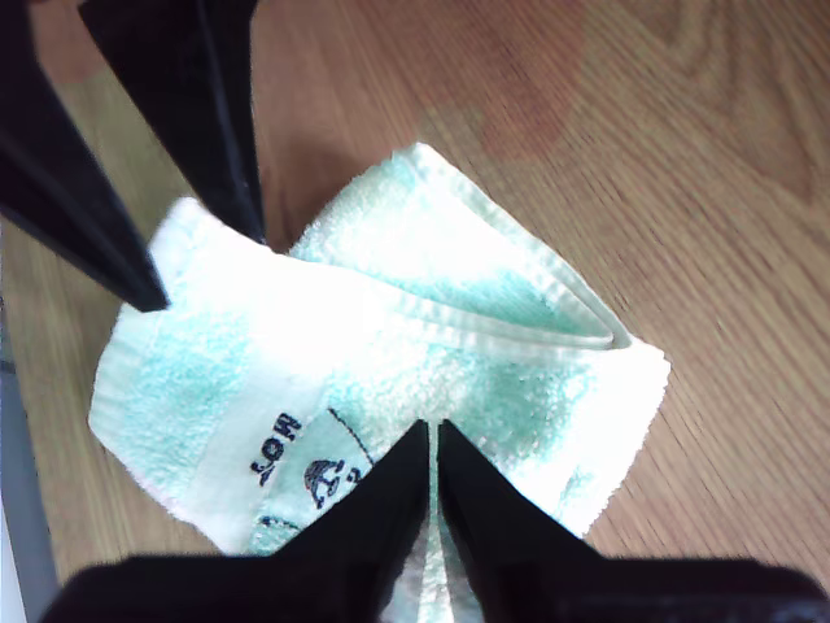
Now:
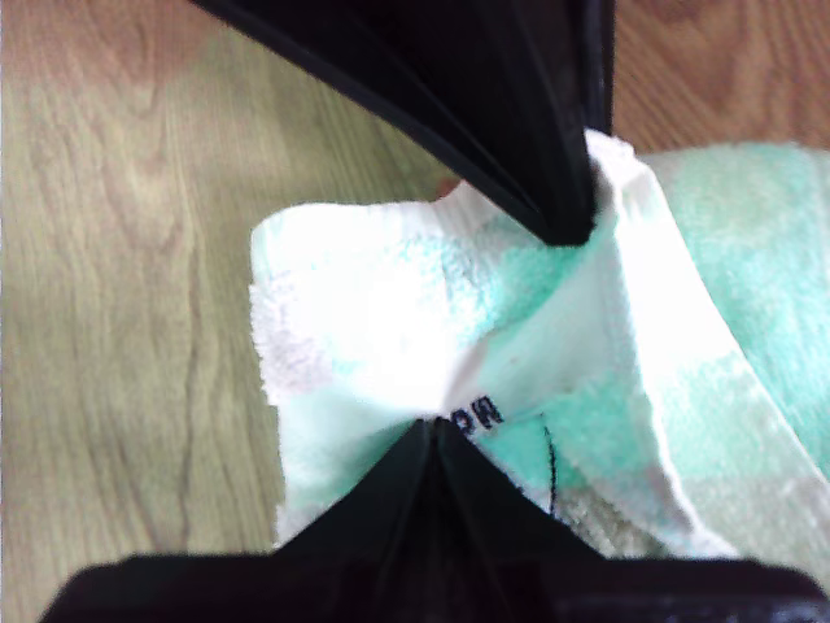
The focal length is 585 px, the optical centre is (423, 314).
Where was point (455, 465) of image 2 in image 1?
on the gripper
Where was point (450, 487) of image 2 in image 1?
on the gripper
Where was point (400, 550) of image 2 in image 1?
on the gripper
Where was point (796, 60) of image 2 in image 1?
out of view
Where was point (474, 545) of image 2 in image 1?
on the gripper
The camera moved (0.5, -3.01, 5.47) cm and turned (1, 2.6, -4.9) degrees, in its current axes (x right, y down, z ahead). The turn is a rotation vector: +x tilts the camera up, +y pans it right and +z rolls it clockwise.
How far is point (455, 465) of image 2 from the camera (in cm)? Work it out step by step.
Same point in image 1: it moves with the camera, so can't triangulate
Depth ≈ 10.5 cm
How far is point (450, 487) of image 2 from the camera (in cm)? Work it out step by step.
Same point in image 1: it moves with the camera, so can't triangulate
Depth ≈ 10.1 cm
